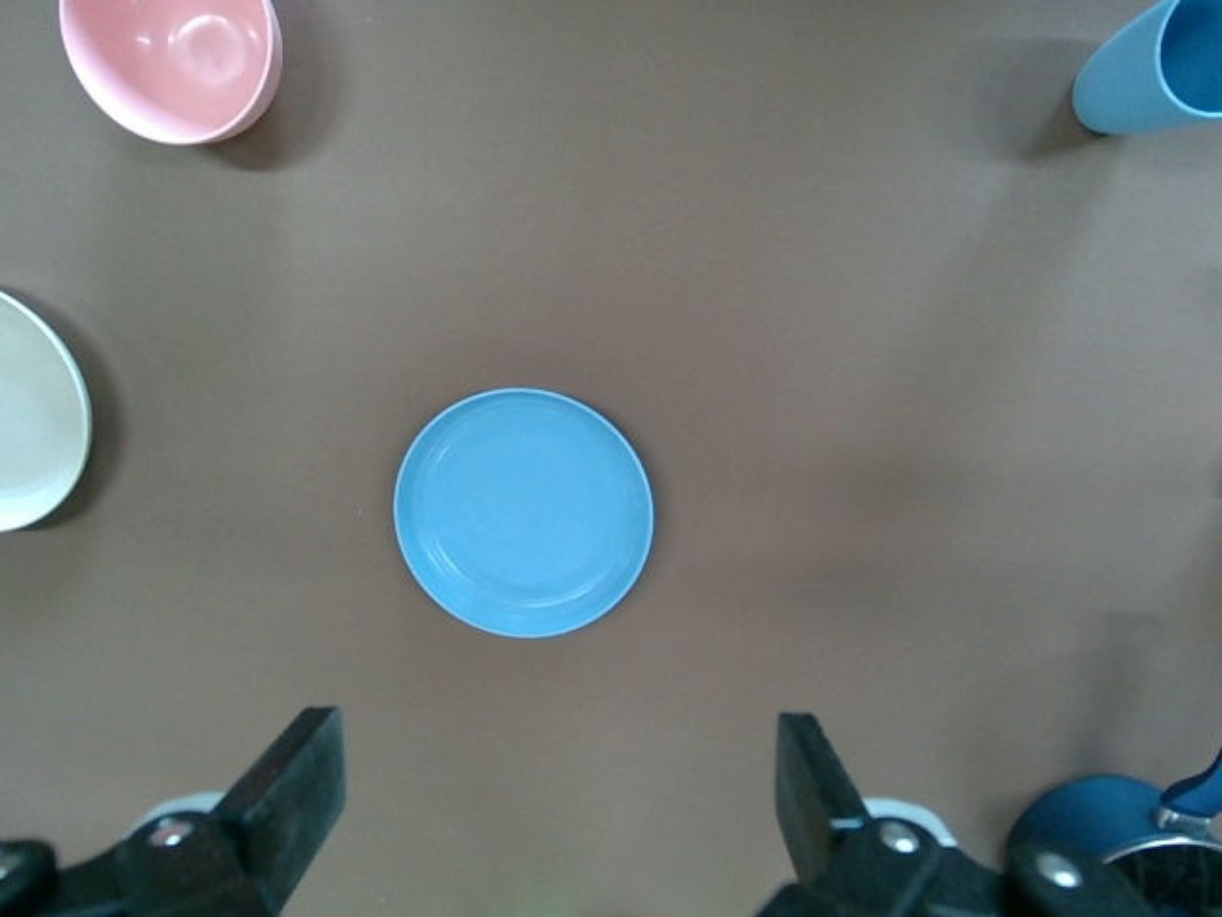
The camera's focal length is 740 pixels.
Does the width of the blue plate exceed 20 inches?
A. No
B. Yes
A
how far away is the blue plate from the camera in this shot
A. 16 inches
B. 23 inches
C. 11 inches
D. 33 inches
B
